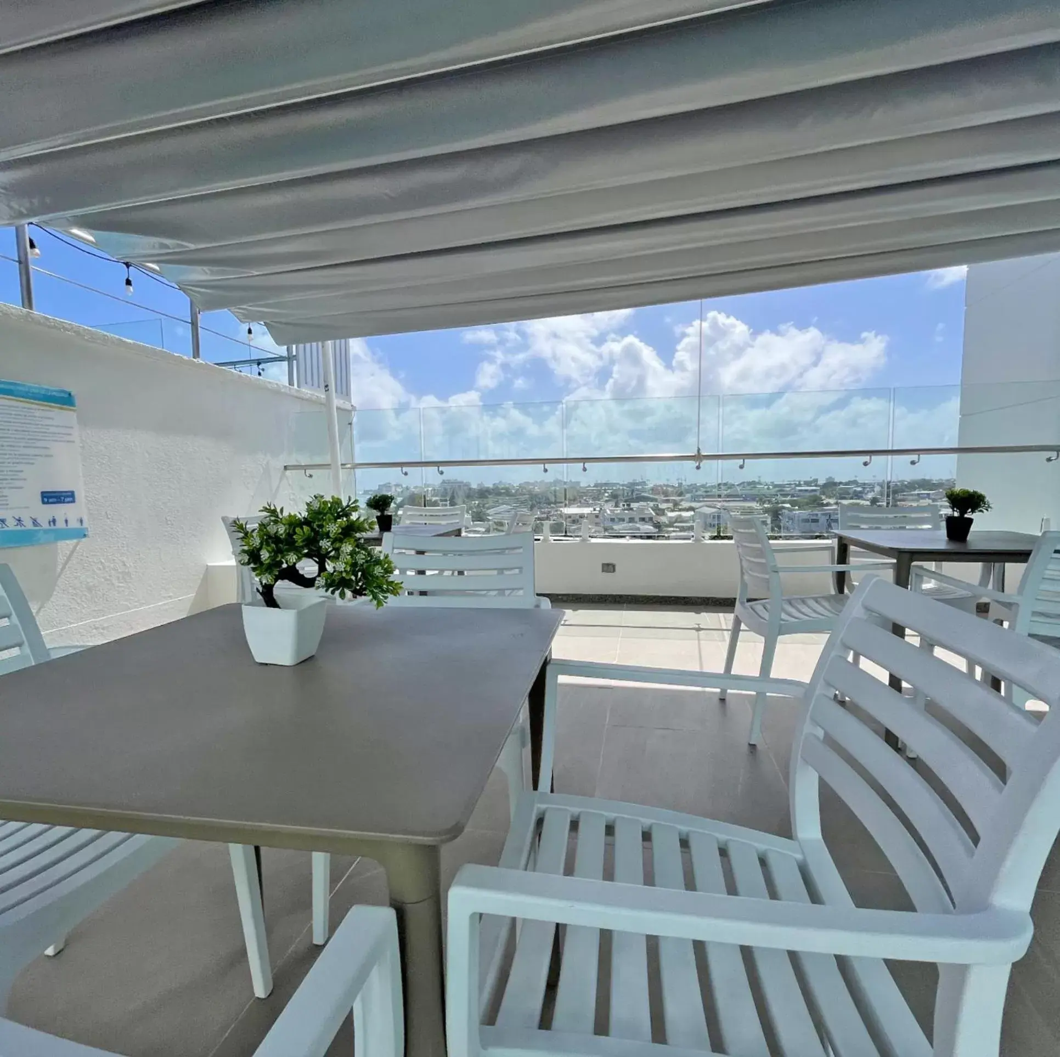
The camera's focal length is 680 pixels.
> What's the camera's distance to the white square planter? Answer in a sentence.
The white square planter is at a depth of 1.05 metres.
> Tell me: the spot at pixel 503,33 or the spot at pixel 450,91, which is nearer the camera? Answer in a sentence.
Between the spot at pixel 450,91 and the spot at pixel 503,33, the nearer to the camera turns out to be the spot at pixel 503,33.
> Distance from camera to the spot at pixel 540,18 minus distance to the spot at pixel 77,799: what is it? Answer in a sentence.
The front-to-back separation from the spot at pixel 77,799 back to the spot at pixel 540,18 is 0.53 metres.
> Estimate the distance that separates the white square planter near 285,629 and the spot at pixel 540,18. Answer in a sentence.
The actual distance between the white square planter near 285,629 and the spot at pixel 540,18 is close to 1.18 metres.
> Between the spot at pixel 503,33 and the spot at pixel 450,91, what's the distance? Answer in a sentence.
The spot at pixel 503,33 and the spot at pixel 450,91 sit about 0.26 metres from each other.
